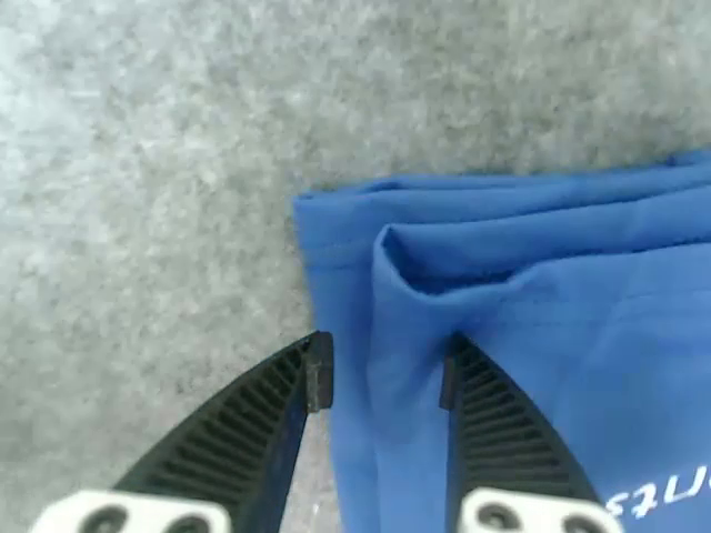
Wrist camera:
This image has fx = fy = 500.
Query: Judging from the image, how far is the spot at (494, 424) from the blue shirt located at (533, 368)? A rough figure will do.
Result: About 2 inches.
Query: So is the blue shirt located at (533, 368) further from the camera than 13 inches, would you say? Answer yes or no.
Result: No.
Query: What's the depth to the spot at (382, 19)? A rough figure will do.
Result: About 4 inches.
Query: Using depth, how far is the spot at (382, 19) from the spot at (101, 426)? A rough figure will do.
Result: About 6 inches.
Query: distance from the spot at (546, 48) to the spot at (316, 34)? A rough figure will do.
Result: About 2 inches.
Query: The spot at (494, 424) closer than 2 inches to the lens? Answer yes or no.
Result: No.
